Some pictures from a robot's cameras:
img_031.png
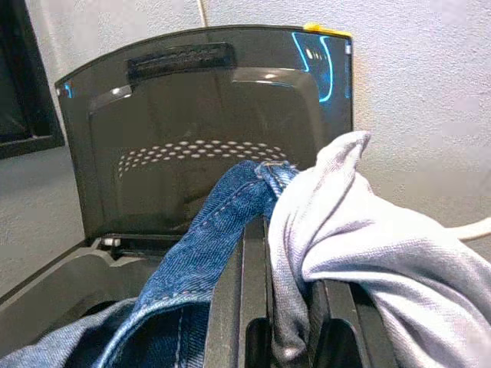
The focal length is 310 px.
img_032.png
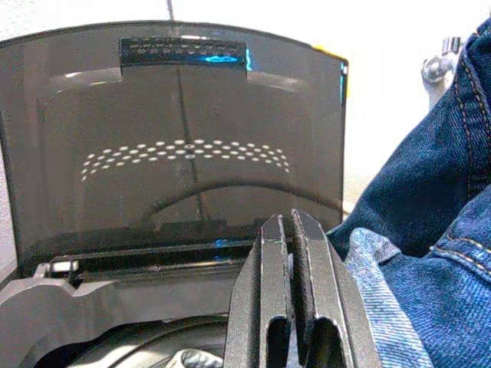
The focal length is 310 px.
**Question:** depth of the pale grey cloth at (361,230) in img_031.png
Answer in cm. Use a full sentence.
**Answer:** The depth at the pale grey cloth at (361,230) in img_031.png is 7.7 cm.

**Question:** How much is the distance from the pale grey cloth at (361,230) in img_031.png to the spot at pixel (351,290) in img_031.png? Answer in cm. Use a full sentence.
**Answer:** The pale grey cloth at (361,230) in img_031.png and the spot at pixel (351,290) in img_031.png are 1.5 cm apart.

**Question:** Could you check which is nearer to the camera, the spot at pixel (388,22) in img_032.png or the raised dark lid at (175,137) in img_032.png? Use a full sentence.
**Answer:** Of the two, the spot at pixel (388,22) in img_032.png and the raised dark lid at (175,137) in img_032.png, the one nearest the camera is the raised dark lid at (175,137) in img_032.png.

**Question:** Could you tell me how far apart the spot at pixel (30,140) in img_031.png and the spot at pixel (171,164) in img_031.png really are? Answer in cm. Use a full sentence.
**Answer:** The Euclidean distance from the spot at pixel (30,140) in img_031.png to the spot at pixel (171,164) in img_031.png measures 33.0 cm.

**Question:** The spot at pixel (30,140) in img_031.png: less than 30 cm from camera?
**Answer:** Nope

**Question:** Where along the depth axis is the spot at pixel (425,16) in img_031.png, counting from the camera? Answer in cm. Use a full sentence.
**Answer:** By my estimate, the spot at pixel (425,16) in img_031.png is 44.6 cm from the camera.

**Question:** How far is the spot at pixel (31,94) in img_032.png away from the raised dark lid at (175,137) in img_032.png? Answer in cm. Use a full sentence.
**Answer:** The spot at pixel (31,94) in img_032.png and the raised dark lid at (175,137) in img_032.png sit about 16.2 cm from each other.

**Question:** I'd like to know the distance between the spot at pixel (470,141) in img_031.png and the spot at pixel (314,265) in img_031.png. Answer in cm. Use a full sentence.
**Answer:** Measured point to point, the spot at pixel (470,141) in img_031.png and the spot at pixel (314,265) in img_031.png are 51.1 cm apart.

